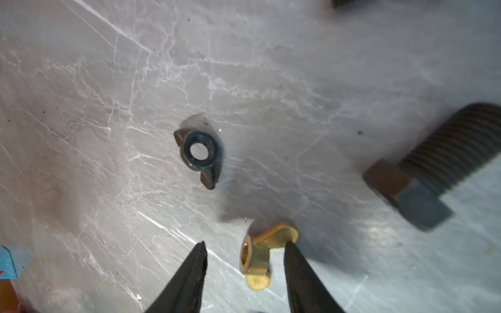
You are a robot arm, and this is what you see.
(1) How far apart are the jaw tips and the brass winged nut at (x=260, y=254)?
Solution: 0.010 m
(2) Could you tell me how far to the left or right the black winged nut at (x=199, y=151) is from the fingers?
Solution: left 0.027 m
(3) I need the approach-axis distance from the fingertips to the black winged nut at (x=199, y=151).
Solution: 0.038 m
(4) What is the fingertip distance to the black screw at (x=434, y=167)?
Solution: 0.086 m
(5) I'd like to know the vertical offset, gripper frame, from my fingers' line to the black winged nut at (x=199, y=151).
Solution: up 0.038 m
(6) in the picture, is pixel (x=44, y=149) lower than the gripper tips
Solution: no
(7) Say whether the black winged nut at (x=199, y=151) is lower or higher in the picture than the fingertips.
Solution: higher
